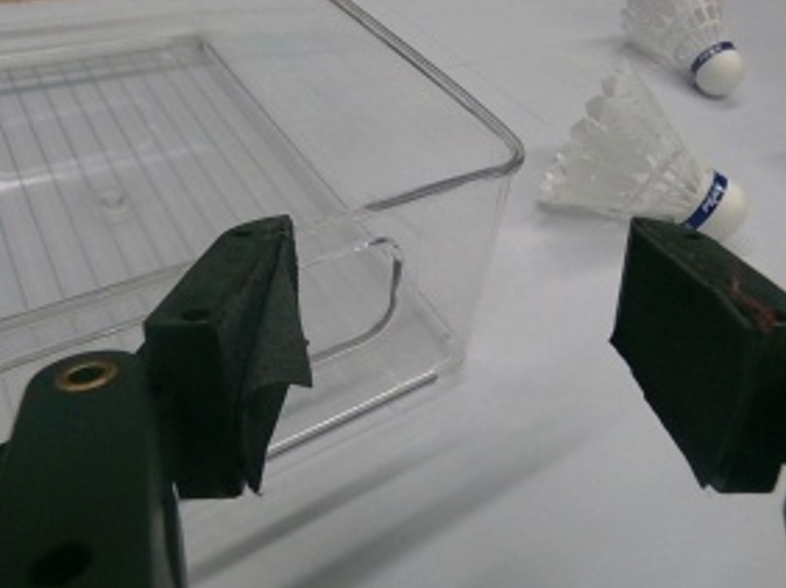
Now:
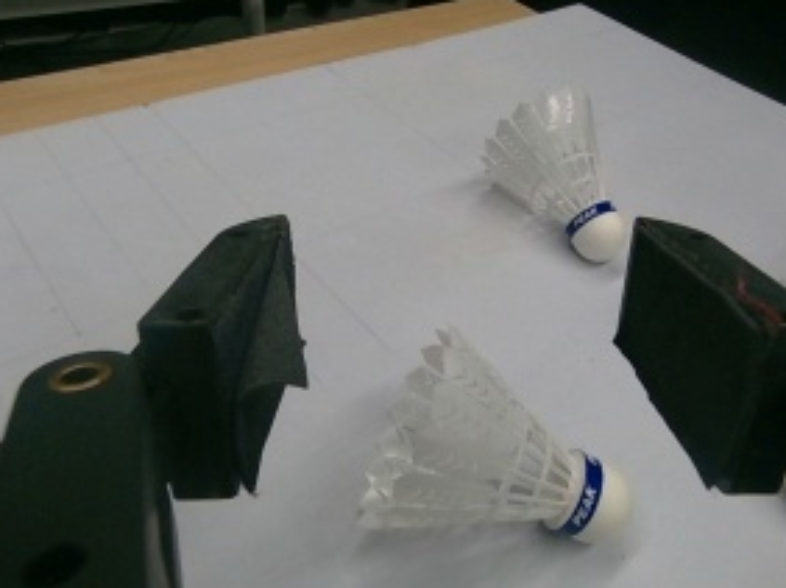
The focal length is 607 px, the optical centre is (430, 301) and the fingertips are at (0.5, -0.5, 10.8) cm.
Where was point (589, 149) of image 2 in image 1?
out of view
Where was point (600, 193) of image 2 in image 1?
[724, 34]
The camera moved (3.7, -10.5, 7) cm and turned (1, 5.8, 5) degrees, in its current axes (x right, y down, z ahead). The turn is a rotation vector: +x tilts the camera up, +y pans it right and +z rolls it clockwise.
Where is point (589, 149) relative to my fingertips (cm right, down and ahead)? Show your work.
Same point in image 1: out of view, so can't triangulate
Depth by eye ≈ 29.0 cm
Right of the camera = (x - centre x) × depth / focal length = (589 - 430) × 29.0 / 607 = 7.6 cm
Down from the camera = (y - centre y) × depth / focal length = (149 - 301) × 29.0 / 607 = -7.3 cm
From the fingertips = (right, down, depth) - fingertips = (7.6, -7.3, 29.0) - (0.5, -0.5, 10.8) = (7.1, -6.8, 18.2) cm
Would closing now pinch that exact spot? no
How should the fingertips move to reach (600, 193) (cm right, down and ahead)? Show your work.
Same point in image 1: (724, 34)
Lens distortion: small
Without the rotation = (724, 34) rotated by (-1, -5.8, -5) degrees = (627, 36)
Disparity in y = 36 - 193 = -157 px
Pixels from centre = 36 - 301 = -265 px
Depth = (focal length × move down - pixels from centre × move ahead) / disparity = (607 × (-10.5) - (-265) × 7) / (-157) = (-6373.5 - (-1855)) / (-157) = -4518.5 / (-157) = 28.8 cm
Right of the camera = (x - centre x) × depth / focal length = (600 - 430) × 28.8 / 607 = 8.1 cm
Down from the camera = (y - centre y) × depth / focal length = (193 - 301) × 28.8 / 607 = -5.1 cm
From the fingertips = (right, down, depth) - fingertips = (8.1, -5.1, 28.8) - (0.5, -0.5, 10.8) = (7.6, -4.6, 18.0) cm
Would closing now pinch that exact spot? no
